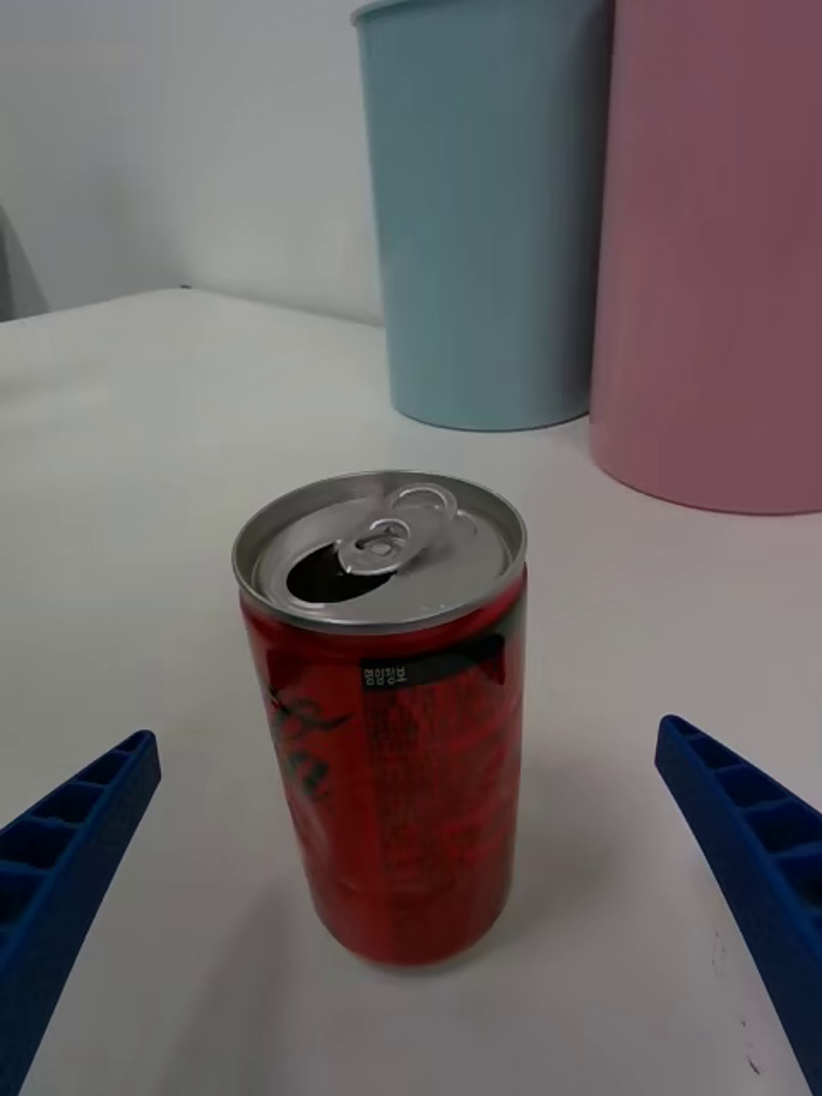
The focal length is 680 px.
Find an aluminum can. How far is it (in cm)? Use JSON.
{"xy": [386, 726], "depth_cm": 11.0}
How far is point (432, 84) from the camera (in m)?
0.33
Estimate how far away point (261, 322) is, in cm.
70.8
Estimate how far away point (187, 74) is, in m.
0.73
